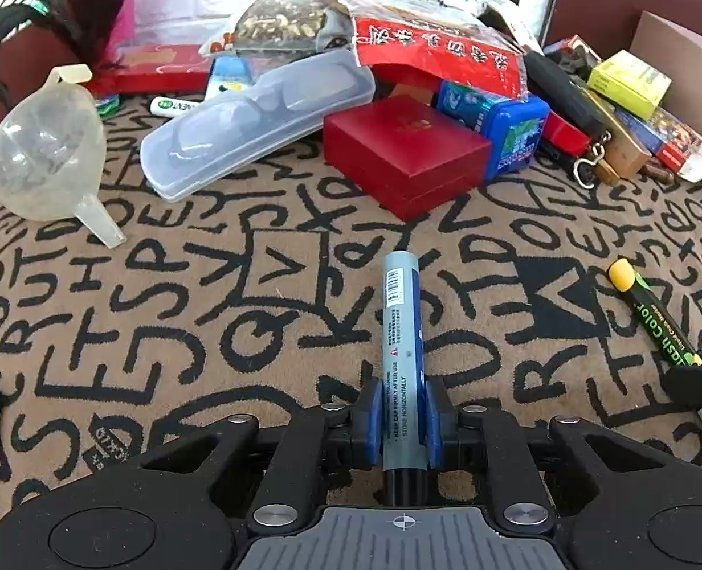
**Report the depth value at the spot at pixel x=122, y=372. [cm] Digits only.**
16.6

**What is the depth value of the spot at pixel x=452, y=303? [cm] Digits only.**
19.6

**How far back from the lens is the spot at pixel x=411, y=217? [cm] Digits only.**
23.6

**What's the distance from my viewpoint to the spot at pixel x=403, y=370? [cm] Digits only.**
14.5

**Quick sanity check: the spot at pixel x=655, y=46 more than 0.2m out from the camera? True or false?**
True

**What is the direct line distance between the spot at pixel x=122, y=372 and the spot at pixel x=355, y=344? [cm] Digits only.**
10.5

